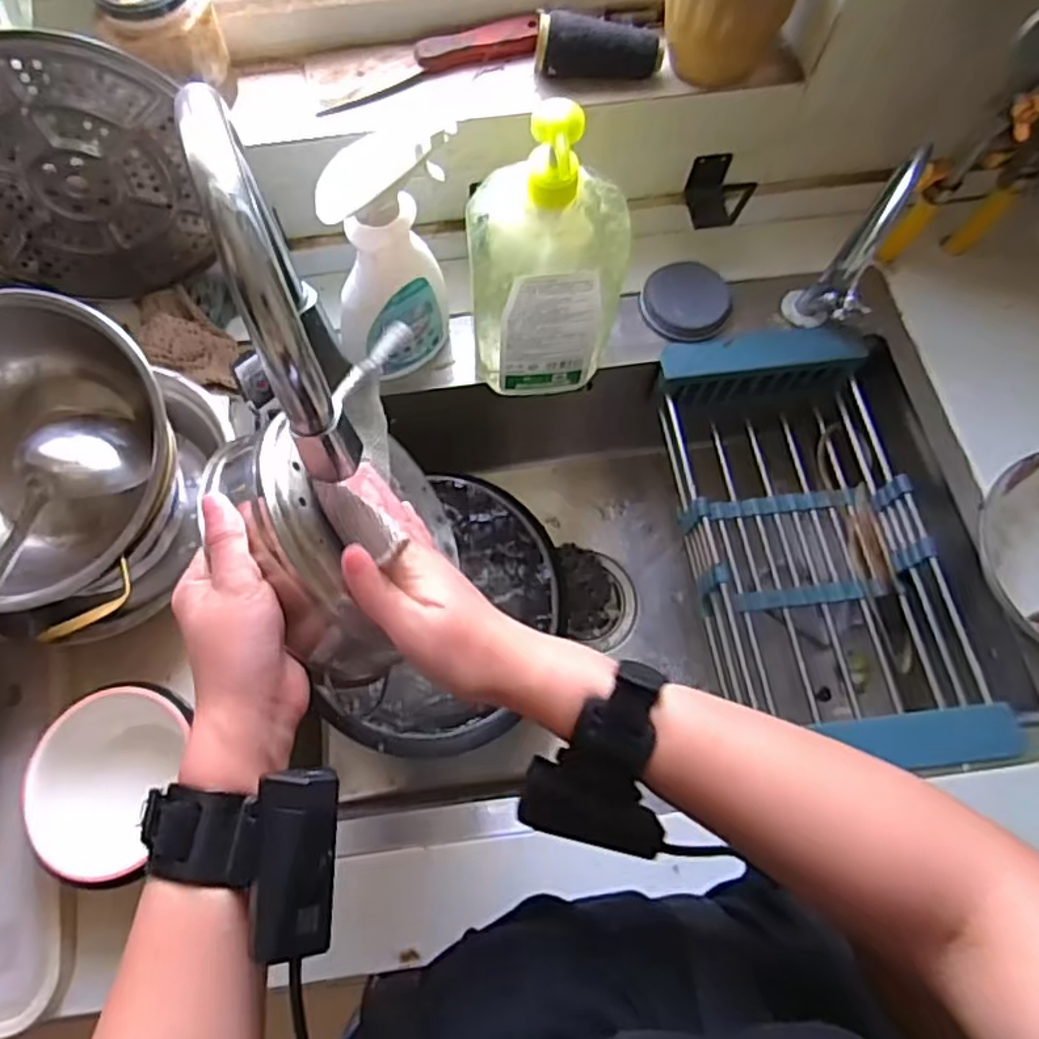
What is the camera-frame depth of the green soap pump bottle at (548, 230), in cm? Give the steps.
Edge pixels: (541, 102), (562, 393)
Physical size parallel to the image plane ~ 22.4 cm
Size in pixels = sqrt((562 - 541)**2 + (393 - 102)**2) = 292 px
Focal length ~ 750 px
Depth = focal length * physical size / size in pixels = 750 * 22.4 / 292 = 57.5 cm
